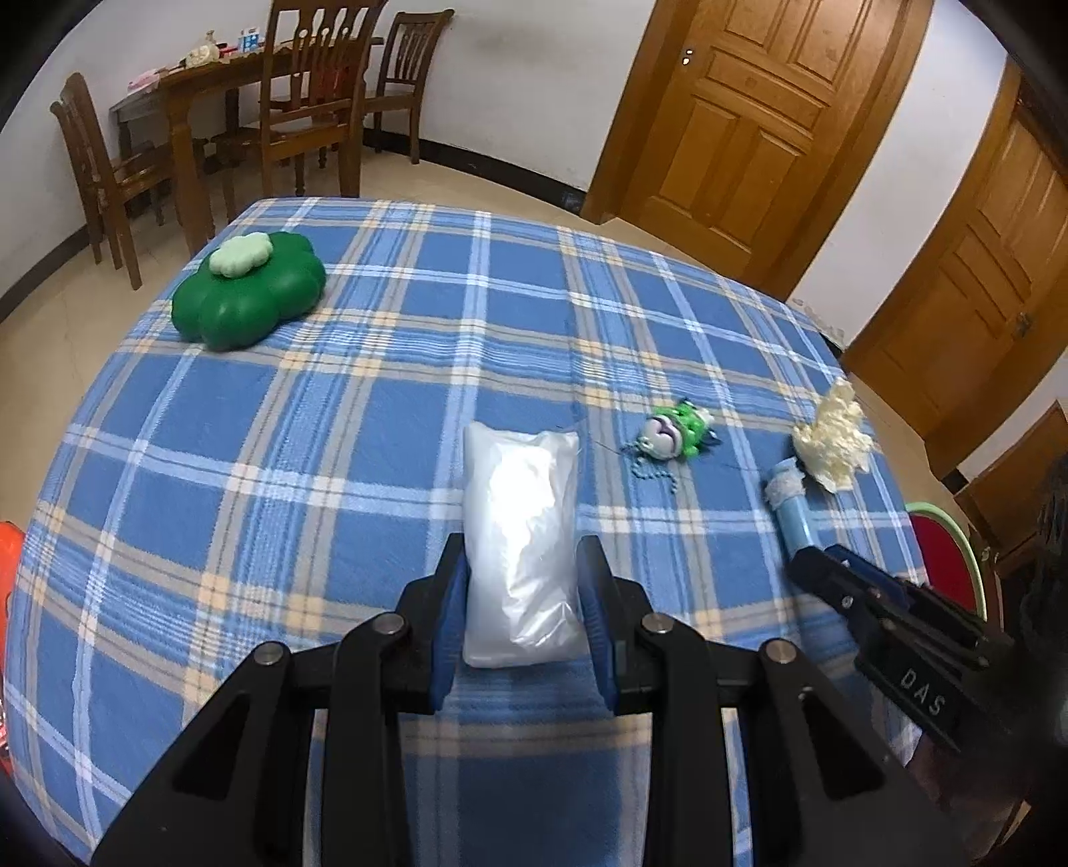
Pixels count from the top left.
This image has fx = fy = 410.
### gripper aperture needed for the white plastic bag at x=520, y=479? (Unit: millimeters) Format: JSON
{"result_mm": 30}

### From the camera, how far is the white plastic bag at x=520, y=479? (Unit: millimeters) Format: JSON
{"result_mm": 113}

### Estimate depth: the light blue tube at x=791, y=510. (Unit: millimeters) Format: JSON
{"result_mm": 171}

